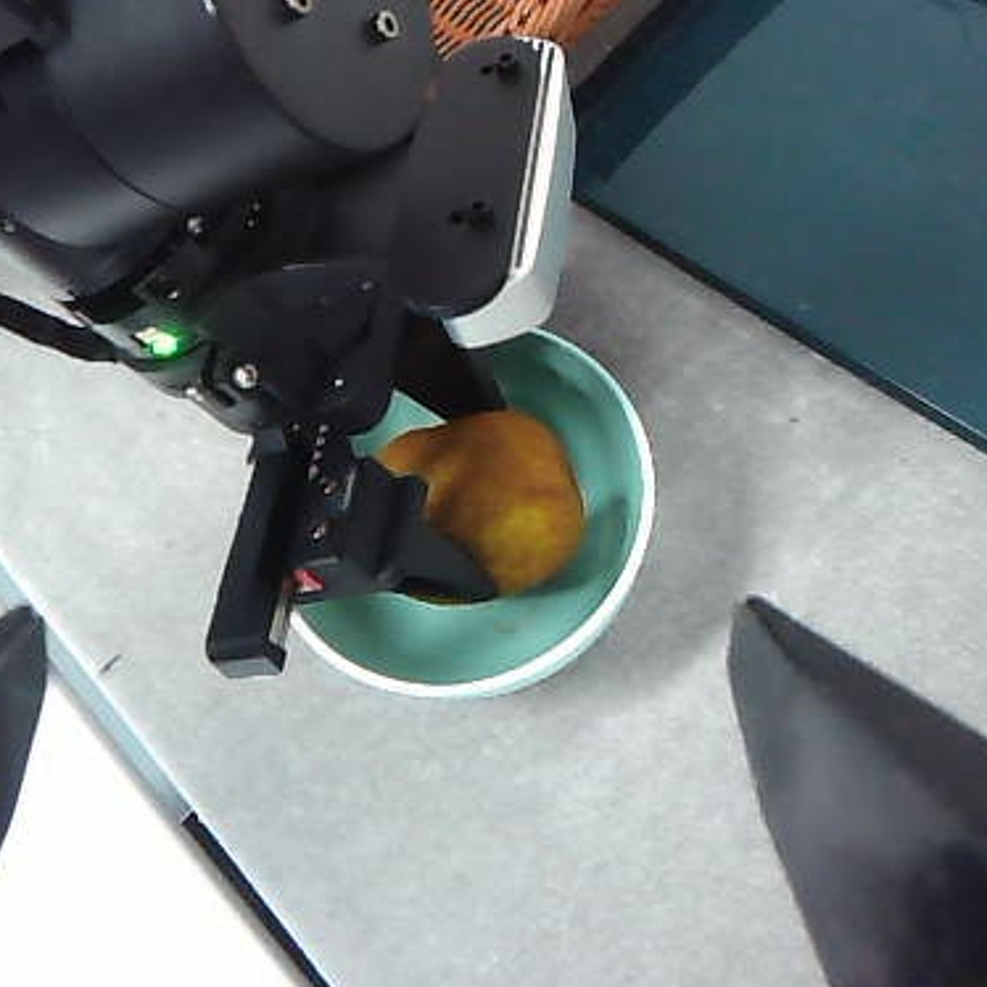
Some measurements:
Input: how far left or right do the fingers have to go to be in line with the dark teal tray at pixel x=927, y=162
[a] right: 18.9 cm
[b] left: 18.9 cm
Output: a
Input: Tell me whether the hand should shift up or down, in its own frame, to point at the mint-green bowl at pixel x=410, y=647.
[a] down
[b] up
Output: a
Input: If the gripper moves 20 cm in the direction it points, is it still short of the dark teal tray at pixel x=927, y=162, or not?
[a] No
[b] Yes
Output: b
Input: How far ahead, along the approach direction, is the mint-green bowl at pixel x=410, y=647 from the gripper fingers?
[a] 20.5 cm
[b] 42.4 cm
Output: a
